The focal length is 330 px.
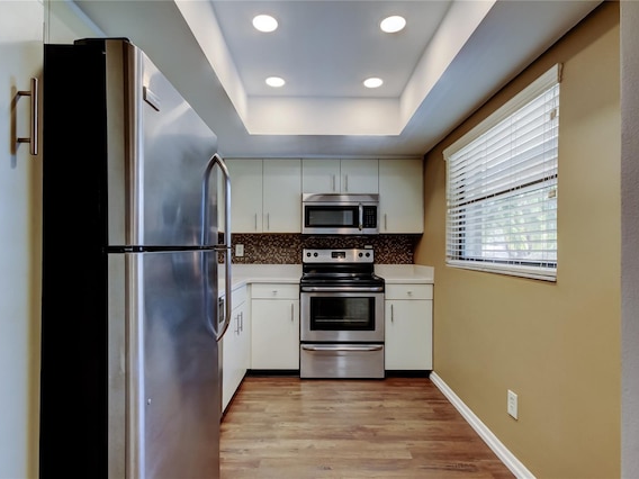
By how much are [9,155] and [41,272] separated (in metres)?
0.27

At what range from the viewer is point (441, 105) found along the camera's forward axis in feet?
6.72

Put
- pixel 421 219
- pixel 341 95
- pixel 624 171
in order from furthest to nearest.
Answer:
1. pixel 421 219
2. pixel 341 95
3. pixel 624 171

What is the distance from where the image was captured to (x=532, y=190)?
1.60m

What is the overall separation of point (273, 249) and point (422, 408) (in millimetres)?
2028

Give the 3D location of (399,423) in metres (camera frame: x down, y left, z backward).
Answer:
(1.21, -0.53, -2.17)

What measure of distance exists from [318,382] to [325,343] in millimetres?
328

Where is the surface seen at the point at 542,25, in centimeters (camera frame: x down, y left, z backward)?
(-84, -88, -129)

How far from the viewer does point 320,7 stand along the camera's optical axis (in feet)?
5.30

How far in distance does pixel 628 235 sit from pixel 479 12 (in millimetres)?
1130

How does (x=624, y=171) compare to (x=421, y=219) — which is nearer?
(x=624, y=171)

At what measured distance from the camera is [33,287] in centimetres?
77

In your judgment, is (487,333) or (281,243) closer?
(487,333)

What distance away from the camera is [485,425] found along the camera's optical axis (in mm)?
1986

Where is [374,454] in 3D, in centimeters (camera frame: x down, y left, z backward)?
(121, -31, -185)

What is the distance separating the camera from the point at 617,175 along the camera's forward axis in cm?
112

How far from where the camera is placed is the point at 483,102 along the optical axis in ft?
6.63

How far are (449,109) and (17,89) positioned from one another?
211cm

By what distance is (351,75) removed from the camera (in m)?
2.28

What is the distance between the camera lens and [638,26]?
22.4 inches

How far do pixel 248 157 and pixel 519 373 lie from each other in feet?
9.20

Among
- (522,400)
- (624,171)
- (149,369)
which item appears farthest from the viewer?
(522,400)
